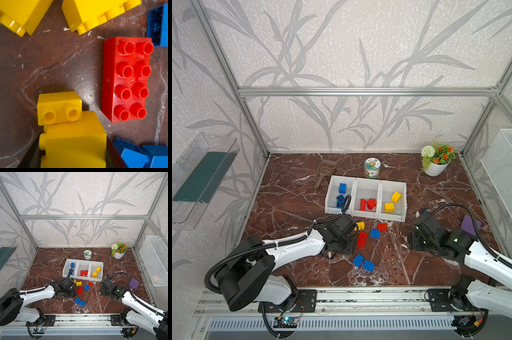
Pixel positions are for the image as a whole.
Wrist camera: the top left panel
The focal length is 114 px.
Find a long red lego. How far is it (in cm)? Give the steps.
Pixel: (126, 78)
Endpoints: (125, 121), (129, 37)
Apparent size = √((129 − 125)² + (121 − 37)²) = 84 px
True size ≈ 6.1 cm
Depth = focal length × true size ÷ apparent size = 114 × 6.1 ÷ 84 = 8.3 cm
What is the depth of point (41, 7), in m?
0.067
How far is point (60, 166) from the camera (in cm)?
7.3
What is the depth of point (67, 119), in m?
0.081
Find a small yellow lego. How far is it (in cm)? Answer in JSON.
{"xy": [59, 108], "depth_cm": 7.9}
